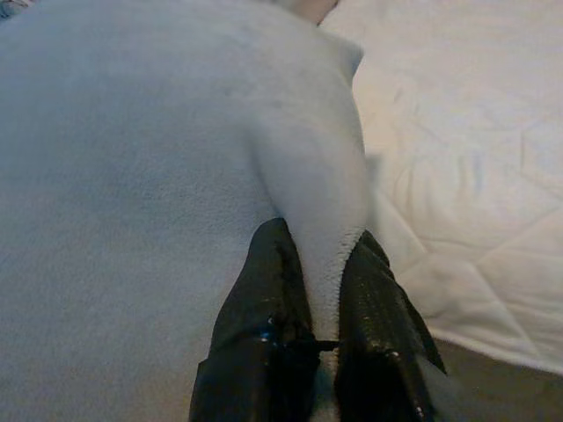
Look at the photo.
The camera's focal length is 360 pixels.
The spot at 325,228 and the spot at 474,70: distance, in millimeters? Around 508 mm, point to point.
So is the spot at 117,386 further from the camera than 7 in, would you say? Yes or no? no
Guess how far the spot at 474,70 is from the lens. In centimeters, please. The spot at 474,70 sits about 47.8 cm away.
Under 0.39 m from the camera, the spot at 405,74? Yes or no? no
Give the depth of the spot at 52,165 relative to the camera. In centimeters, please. 11.8 cm.
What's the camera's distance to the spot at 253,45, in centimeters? About 15.0 cm.
